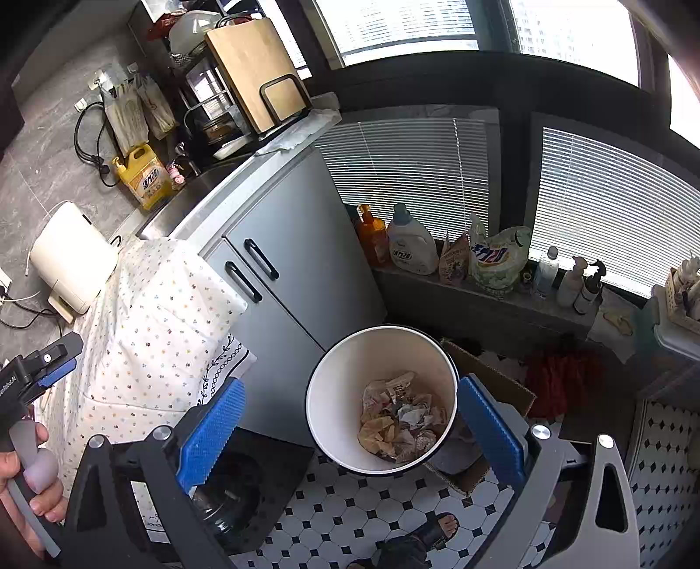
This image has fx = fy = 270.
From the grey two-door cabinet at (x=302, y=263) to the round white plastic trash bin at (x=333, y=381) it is 31.7 cm.
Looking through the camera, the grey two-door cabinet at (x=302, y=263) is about 66.3 cm away.
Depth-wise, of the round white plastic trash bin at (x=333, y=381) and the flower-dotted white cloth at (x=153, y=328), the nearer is the flower-dotted white cloth.
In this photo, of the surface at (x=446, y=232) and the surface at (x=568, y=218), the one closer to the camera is the surface at (x=568, y=218).
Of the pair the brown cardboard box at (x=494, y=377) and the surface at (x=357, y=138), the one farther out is the surface at (x=357, y=138).
